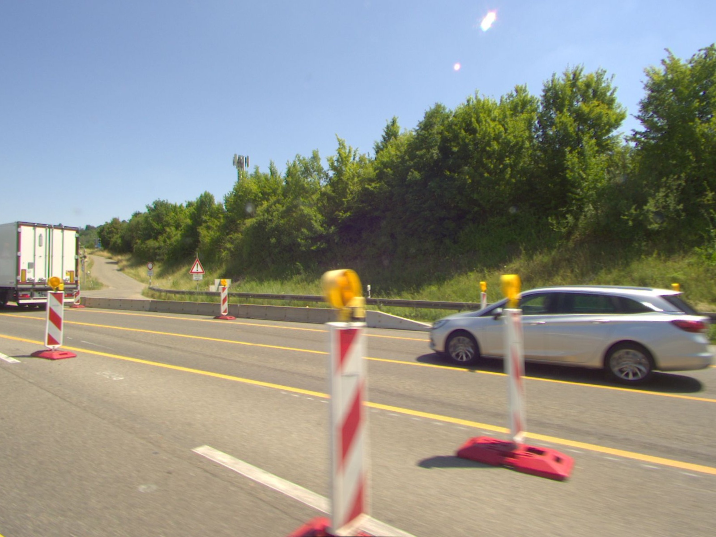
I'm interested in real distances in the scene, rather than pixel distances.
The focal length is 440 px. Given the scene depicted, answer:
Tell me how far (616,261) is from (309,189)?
64.6 feet

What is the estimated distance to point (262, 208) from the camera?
124 feet

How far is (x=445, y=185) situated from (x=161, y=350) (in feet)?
62.4

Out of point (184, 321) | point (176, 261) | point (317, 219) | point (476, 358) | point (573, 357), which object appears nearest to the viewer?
point (573, 357)

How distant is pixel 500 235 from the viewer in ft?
80.1

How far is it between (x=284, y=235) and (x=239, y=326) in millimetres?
21002

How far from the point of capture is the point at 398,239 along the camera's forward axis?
28.0 meters

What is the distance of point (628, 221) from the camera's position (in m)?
20.3

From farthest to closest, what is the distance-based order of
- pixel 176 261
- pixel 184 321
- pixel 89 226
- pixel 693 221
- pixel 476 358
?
1. pixel 176 261
2. pixel 89 226
3. pixel 693 221
4. pixel 184 321
5. pixel 476 358

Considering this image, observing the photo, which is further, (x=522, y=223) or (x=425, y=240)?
(x=425, y=240)

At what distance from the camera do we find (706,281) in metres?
16.3

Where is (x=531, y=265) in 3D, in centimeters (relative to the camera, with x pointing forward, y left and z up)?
(2147, -839, 13)

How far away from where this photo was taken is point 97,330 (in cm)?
1269

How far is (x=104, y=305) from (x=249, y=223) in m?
16.8

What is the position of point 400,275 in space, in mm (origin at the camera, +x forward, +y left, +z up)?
(24995, -2402, -374)

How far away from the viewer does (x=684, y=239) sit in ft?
62.4

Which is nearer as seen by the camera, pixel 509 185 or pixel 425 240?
pixel 509 185

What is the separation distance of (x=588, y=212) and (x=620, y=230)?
2.79m

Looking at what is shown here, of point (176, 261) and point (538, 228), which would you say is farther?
point (176, 261)

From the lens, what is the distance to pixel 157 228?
76.1 meters

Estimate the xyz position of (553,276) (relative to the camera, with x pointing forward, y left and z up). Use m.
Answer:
(20.21, -8.90, -0.34)

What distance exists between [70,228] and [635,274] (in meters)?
25.3

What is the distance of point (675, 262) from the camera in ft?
59.7
